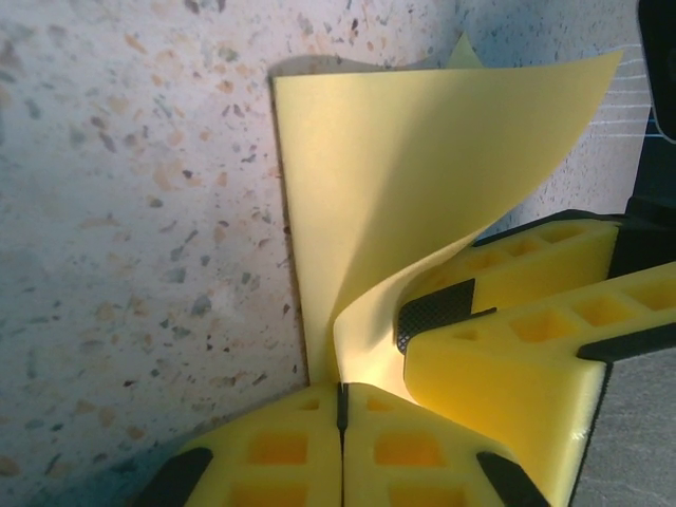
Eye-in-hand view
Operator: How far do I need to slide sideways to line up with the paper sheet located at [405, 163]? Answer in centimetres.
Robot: 1.4 to the right
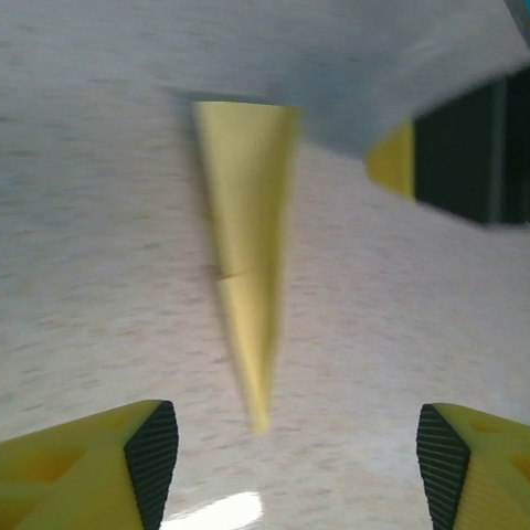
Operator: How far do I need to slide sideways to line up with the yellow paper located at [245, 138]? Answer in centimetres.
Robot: 3.3 to the left
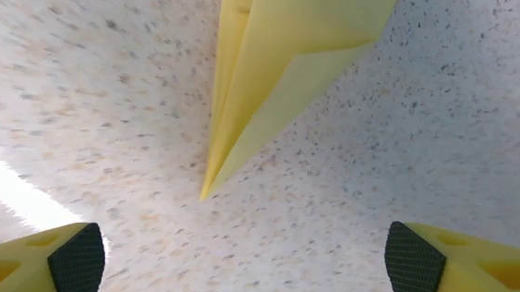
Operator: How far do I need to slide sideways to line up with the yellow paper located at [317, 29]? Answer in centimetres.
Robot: 3.6 to the right
